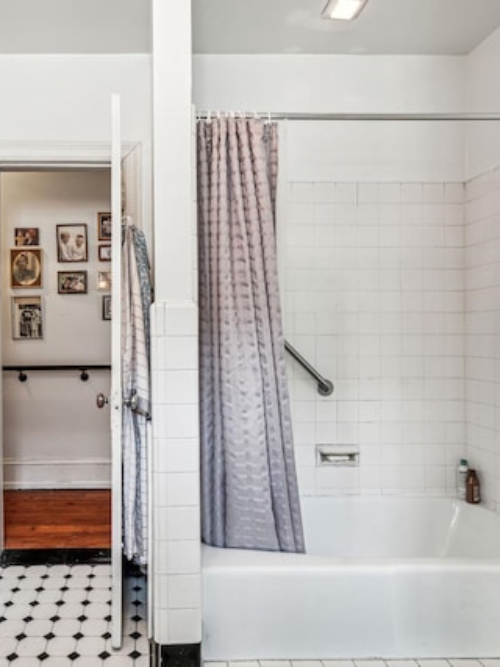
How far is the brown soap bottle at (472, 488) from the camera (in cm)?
220.9
